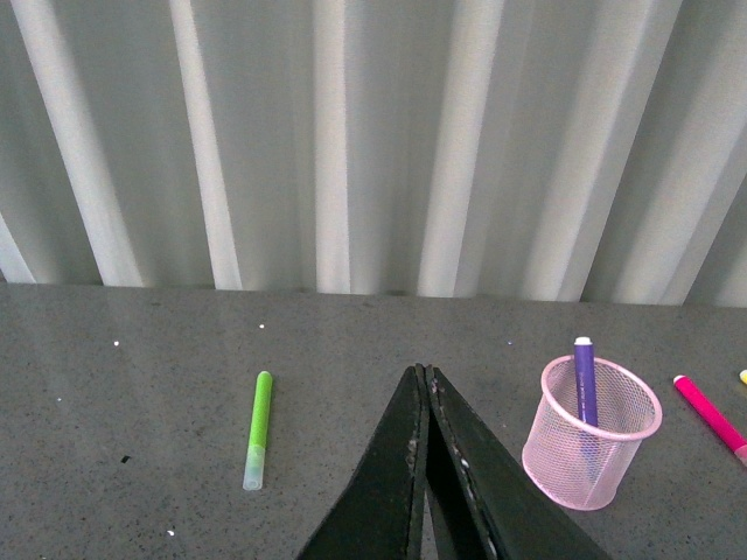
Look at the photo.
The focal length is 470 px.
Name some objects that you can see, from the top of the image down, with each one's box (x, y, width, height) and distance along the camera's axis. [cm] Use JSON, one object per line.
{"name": "purple marker", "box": [574, 337, 24, 90], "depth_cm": 38.4}
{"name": "pink mesh cup", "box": [522, 356, 140, 155], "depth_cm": 36.0}
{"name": "green marker", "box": [243, 371, 29, 120], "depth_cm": 39.1}
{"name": "pink marker", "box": [673, 376, 74, 90], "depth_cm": 50.7}

